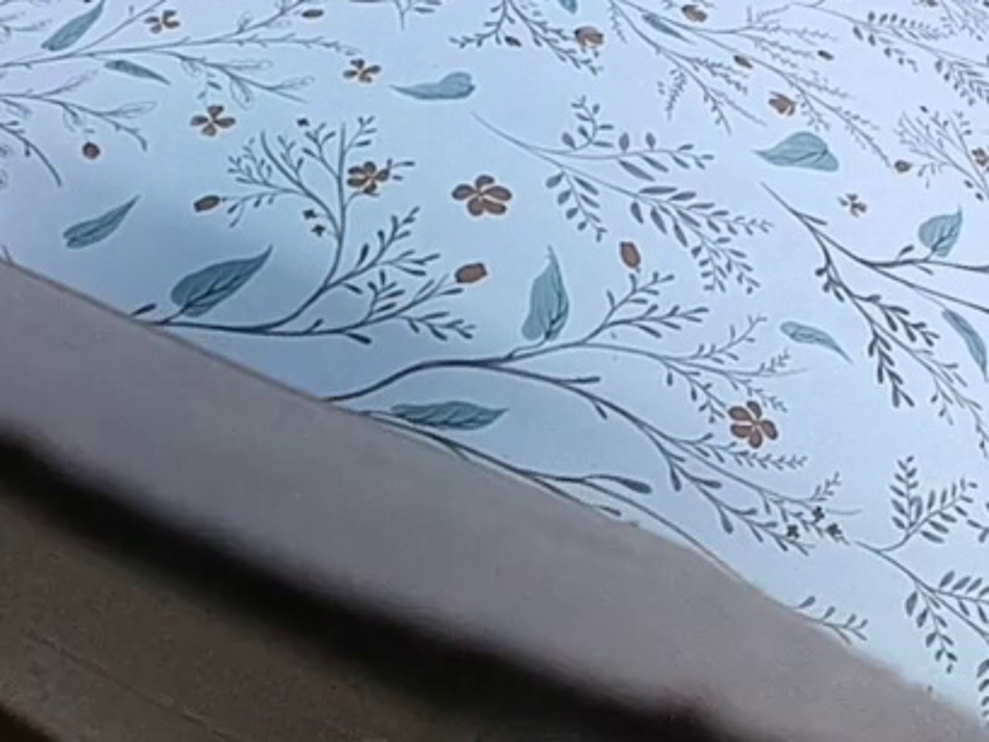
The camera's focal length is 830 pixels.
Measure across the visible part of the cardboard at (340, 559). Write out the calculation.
True span ≈ 5.5 cm
Opposite edges: (305, 637), (396, 437)
Span in pixels = √((396 - 305)² + (637 - 437)²) = 220 px
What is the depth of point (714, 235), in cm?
24.4
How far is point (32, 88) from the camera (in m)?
0.273
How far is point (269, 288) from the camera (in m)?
0.231
